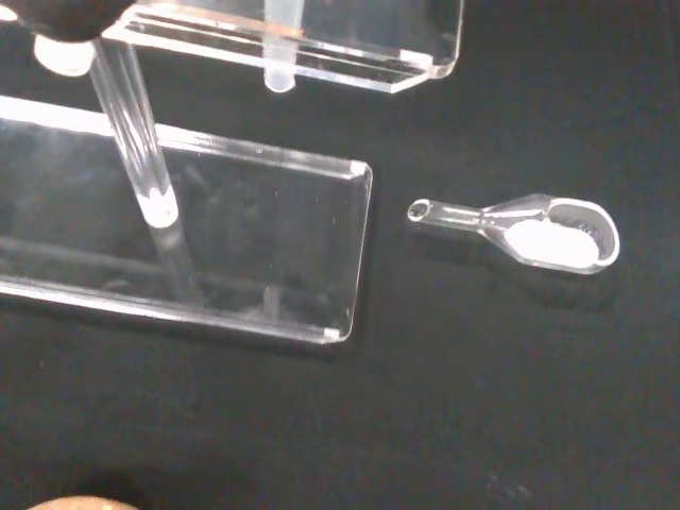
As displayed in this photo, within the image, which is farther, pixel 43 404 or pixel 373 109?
pixel 373 109

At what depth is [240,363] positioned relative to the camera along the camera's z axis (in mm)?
298

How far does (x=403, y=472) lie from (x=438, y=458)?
1.7 cm

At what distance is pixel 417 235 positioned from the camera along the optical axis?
1.095 feet

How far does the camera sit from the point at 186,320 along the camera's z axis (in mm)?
303

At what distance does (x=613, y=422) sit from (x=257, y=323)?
173mm

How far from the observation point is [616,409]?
310 mm

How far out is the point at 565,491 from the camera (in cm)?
29.2

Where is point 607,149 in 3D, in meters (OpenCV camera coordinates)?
(0.149, -0.060, 0.368)

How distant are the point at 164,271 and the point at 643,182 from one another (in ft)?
0.857

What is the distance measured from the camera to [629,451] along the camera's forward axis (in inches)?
11.91

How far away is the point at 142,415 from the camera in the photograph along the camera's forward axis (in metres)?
0.284

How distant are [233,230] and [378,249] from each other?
74 millimetres

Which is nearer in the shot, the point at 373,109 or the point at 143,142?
the point at 143,142

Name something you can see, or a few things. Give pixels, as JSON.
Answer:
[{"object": "small clear scoop", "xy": [531, 225]}]

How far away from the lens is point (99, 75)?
0.213 metres

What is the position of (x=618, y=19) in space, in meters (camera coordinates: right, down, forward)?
(0.171, -0.147, 0.407)
